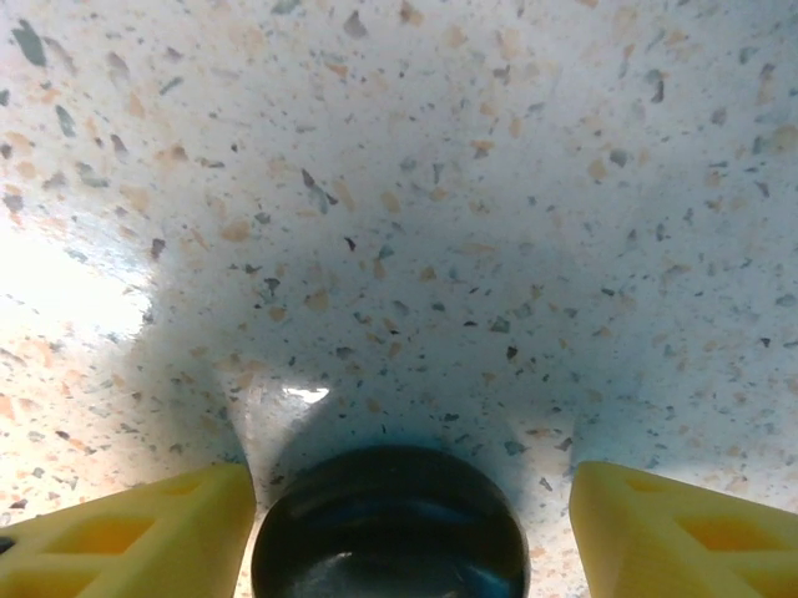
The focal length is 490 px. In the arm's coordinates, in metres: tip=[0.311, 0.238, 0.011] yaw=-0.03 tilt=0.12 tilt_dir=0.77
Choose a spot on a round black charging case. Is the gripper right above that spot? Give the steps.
Round black charging case: at (383, 522)
Where the gripper would land: (408, 485)
Gap right in the image ≈ -0.005 m
Gap up in the image ≈ 0.008 m (measured parallel to the ground, though from here the point appears below the landing spot)
Image right, in the arm's axes = (cos(yaw), sin(yaw)) = (cos(-0.03), sin(-0.03)) = (1.000, -0.030)
Image up, in the arm's axes = (-sin(yaw), cos(yaw)) = (0.030, 1.000)
Move = gap right × image right + gap up × image up = -0.005 × (1.000, -0.030) + 0.008 × (0.030, 1.000) = (-0.005, 0.008) m
New position = tip + move = (0.311, 0.238) + (-0.005, 0.008) = (0.306, 0.246) m
Length of the move = √((-0.005)² + 0.008²) = 0.009 m
Lined up (within 0.02 m)? 0.009 < 0.02, so yes
